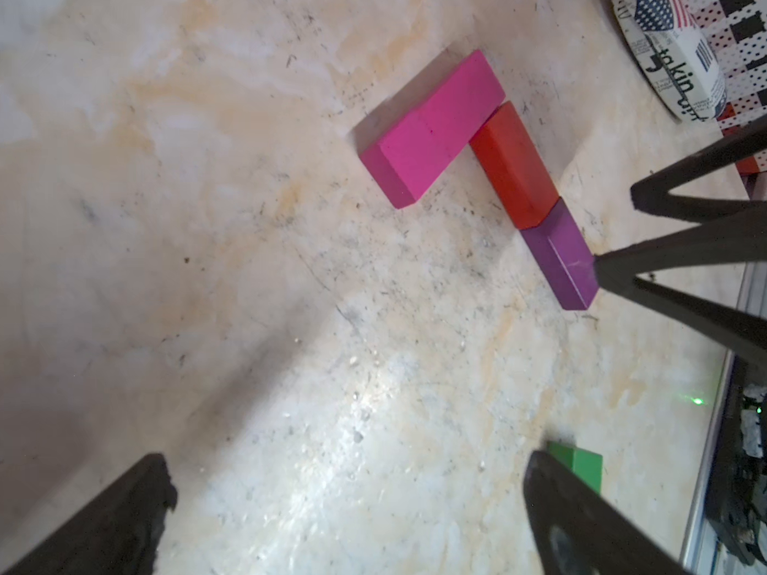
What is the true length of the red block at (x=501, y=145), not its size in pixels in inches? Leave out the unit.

2.4

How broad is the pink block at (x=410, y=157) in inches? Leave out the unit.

1.1

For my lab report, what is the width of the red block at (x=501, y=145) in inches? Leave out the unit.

1.2

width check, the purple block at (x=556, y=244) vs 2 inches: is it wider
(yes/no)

No.

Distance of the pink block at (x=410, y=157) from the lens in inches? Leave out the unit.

6.3

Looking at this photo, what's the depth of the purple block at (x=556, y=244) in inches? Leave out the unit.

8.2

